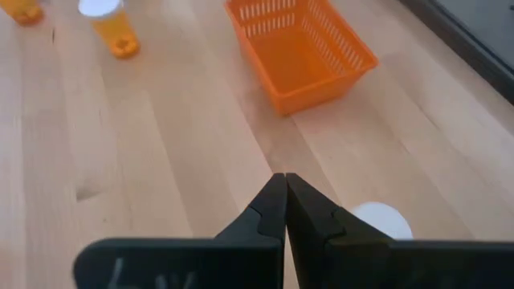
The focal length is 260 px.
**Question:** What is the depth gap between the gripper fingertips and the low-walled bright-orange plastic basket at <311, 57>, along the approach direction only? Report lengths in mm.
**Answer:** 254

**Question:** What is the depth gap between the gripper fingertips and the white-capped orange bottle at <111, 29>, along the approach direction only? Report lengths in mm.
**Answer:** 230

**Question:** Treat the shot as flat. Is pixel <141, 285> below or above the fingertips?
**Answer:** below

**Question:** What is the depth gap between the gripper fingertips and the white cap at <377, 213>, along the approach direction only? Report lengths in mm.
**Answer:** 60

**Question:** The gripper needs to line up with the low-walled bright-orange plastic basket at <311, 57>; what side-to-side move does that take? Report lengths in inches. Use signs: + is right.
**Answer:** +2.3

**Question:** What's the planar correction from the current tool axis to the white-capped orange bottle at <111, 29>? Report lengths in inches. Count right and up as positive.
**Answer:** [-7.1, +2.9]

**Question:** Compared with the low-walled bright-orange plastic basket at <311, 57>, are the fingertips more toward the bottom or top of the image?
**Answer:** bottom

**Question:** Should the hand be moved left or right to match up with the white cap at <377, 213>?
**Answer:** right

